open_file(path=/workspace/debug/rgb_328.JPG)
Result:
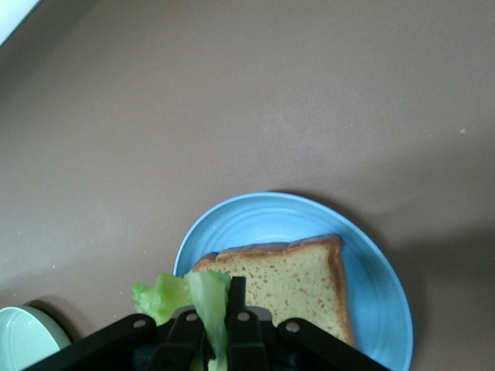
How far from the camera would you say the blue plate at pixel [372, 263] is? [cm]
21.2 cm
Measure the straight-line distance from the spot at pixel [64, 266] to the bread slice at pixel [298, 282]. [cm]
32.5 cm
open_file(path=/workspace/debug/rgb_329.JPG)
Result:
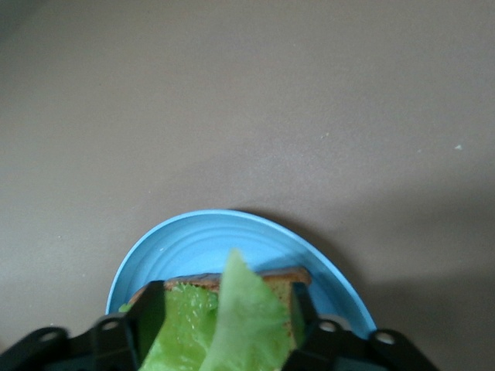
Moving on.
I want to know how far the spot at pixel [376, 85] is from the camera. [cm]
17.7 cm
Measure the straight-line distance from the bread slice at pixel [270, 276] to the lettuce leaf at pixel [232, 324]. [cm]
4.1 cm
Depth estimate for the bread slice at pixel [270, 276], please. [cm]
18.0 cm
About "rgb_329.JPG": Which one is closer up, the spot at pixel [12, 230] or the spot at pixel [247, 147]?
The spot at pixel [247, 147]
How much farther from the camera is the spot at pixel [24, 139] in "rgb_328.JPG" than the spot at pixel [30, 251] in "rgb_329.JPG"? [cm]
8.9 cm
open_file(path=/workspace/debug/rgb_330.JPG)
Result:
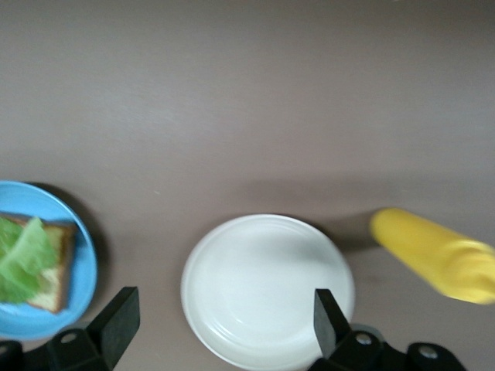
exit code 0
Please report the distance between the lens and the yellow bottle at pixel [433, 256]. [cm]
23.4 cm
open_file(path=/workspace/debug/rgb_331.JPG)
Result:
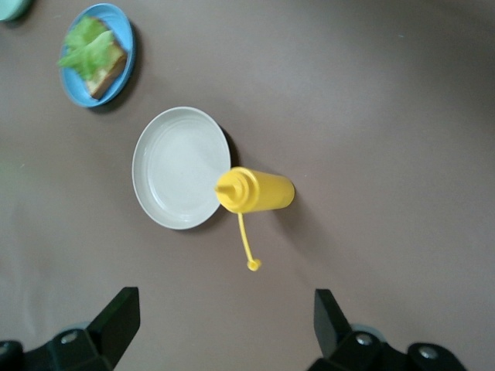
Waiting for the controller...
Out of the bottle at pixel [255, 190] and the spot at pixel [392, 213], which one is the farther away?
The spot at pixel [392, 213]
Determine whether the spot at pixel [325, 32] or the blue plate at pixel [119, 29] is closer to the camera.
The spot at pixel [325, 32]
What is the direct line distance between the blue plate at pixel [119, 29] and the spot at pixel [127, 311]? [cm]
58.5 cm
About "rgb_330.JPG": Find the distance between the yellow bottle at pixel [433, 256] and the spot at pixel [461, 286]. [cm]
2.8 cm
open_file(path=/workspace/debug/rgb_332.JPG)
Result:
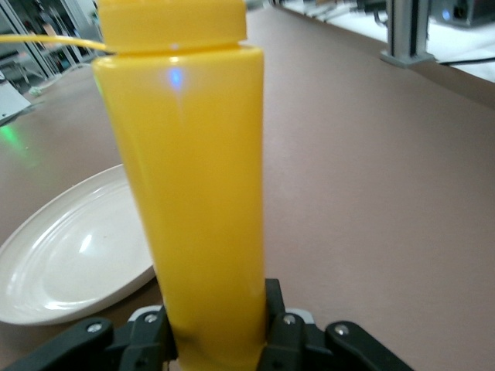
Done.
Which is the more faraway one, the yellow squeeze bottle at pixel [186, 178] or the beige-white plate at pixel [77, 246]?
The beige-white plate
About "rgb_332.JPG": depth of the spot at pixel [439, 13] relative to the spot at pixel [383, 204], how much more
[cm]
31.5 cm
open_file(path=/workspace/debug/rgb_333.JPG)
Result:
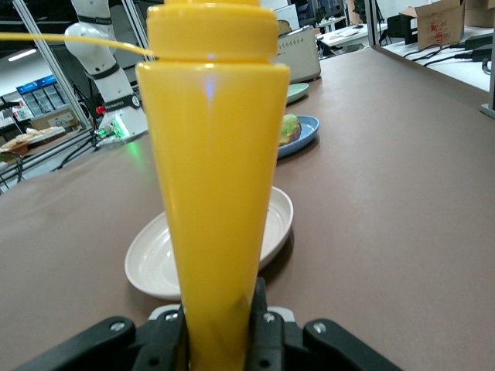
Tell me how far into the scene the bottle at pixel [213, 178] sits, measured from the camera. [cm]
7.4 cm
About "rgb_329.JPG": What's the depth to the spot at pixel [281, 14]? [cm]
20.0 cm
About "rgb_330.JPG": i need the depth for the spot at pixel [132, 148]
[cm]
35.5 cm
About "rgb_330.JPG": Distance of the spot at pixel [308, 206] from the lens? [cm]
35.6 cm
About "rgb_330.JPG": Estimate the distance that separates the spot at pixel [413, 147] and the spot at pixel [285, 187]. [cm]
15.4 cm
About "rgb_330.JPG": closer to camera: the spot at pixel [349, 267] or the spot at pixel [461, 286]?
The spot at pixel [461, 286]
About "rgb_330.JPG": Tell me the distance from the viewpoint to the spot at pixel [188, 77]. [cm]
34.3 cm
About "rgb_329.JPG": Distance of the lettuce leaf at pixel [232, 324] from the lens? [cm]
14.9 cm
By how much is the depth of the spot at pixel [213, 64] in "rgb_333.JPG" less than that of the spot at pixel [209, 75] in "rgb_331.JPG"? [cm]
42.8 cm
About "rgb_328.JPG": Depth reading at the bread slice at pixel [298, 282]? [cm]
22.4 cm
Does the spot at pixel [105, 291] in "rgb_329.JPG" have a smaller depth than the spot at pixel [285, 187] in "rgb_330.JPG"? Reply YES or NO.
YES
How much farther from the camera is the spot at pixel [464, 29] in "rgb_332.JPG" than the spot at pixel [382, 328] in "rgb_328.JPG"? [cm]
27.6 cm
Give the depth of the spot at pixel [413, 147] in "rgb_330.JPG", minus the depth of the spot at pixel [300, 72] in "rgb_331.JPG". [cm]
-8.5 cm
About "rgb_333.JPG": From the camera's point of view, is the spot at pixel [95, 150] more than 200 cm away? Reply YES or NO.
NO
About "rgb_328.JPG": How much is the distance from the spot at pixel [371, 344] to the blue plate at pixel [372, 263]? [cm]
6.5 cm
